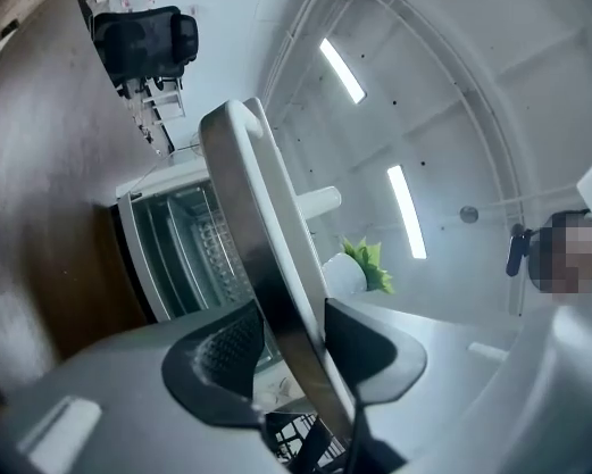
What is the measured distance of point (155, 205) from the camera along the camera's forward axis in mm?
205

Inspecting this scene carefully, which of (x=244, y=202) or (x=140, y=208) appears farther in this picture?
(x=140, y=208)

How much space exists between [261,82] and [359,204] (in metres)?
3.708

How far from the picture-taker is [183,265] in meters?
0.231

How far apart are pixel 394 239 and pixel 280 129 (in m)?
4.657

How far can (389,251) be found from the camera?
3.312 m

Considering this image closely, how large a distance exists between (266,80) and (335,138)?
7.207ft

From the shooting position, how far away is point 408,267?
2.993 metres

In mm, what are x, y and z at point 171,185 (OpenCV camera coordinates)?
(-168, -65, 193)

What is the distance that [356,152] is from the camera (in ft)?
10.276

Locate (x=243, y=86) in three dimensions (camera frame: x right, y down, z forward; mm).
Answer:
(-1233, -3468, 3035)

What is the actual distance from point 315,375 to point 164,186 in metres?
0.259

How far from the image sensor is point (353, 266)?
342 millimetres

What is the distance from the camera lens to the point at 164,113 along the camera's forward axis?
2761 millimetres

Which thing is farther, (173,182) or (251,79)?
(251,79)

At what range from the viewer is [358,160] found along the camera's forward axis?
3.166m

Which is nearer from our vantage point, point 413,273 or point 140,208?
point 140,208

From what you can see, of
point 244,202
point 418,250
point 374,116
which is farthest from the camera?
point 374,116

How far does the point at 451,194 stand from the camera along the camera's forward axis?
1.912 m

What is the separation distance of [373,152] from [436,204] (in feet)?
4.742

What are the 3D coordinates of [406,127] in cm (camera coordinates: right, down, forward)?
(172.6, -165.2, 207.4)

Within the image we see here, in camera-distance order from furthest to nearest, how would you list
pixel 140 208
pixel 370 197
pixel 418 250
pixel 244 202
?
pixel 370 197
pixel 418 250
pixel 140 208
pixel 244 202

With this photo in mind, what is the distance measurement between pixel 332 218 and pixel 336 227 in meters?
0.283
